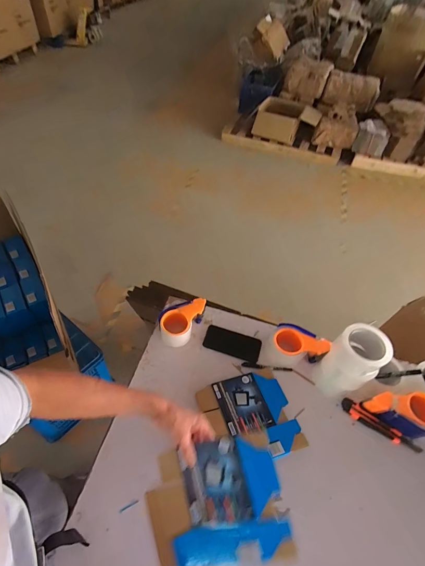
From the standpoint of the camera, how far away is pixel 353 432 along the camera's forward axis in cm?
70.7

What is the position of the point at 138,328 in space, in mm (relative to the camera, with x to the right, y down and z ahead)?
(-425, 272, 1584)

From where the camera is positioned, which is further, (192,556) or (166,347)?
(166,347)

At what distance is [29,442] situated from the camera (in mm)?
1222

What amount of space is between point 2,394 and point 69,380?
15.1cm

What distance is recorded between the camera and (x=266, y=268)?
8.720 ft

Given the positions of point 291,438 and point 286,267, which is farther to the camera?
point 286,267

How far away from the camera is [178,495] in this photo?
48.4 cm

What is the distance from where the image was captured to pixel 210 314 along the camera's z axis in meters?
0.88

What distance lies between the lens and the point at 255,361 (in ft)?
2.60

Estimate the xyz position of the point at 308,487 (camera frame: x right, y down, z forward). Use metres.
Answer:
(0.217, 0.471, 0.627)

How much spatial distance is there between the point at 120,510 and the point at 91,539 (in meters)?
0.07

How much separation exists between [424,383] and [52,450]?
1504mm

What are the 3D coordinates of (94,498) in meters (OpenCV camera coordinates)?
(-0.252, 0.462, 0.539)

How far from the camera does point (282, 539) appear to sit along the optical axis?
0.44 meters

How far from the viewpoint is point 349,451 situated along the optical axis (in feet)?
2.23

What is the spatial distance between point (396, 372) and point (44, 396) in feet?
2.64

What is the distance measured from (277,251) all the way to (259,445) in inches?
90.53

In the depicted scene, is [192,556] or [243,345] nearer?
[192,556]

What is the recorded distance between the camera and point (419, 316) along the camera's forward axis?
1.11m

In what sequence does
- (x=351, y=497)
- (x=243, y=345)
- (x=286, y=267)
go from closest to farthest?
(x=351, y=497), (x=243, y=345), (x=286, y=267)

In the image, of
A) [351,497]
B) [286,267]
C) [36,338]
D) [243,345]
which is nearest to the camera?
[351,497]

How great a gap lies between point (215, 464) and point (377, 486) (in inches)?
16.12
